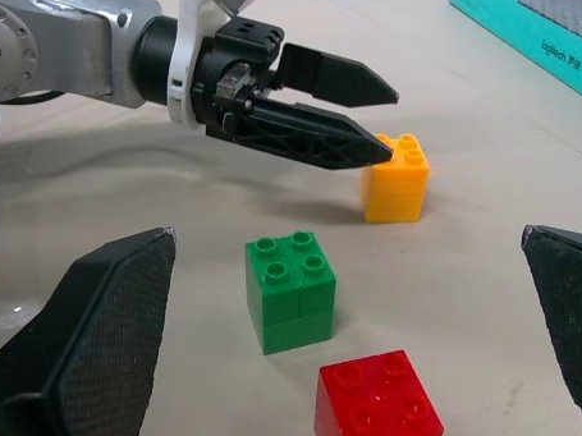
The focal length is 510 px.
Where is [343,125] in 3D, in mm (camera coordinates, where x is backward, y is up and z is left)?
(-233, 43, -25)

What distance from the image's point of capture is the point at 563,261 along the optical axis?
0.276 ft

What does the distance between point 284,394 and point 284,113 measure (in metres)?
0.121

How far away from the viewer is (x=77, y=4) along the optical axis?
0.793 feet

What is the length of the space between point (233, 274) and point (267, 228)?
0.037 metres

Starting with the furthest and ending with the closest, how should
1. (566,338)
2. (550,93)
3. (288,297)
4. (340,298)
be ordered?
1. (550,93)
2. (340,298)
3. (288,297)
4. (566,338)

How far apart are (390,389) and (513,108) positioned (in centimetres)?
31.1

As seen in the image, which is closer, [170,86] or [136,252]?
[136,252]

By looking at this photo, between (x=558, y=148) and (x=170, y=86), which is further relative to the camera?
(x=558, y=148)

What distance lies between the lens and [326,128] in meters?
0.230

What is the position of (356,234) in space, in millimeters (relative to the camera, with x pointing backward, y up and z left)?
(-269, -9, -35)

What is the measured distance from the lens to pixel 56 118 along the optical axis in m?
0.360

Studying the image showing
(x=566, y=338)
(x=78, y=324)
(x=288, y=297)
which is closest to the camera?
(x=78, y=324)

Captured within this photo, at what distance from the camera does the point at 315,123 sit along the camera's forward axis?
23.1 centimetres

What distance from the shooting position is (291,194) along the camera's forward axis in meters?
0.294

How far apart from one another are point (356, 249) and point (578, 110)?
0.260 meters

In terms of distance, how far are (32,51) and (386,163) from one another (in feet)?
0.596

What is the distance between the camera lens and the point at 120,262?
77 mm

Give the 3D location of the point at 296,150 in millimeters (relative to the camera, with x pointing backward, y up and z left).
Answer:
(-238, 32, -3)

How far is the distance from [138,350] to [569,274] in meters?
0.070

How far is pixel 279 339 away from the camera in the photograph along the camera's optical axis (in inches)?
8.12

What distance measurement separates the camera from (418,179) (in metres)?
0.259
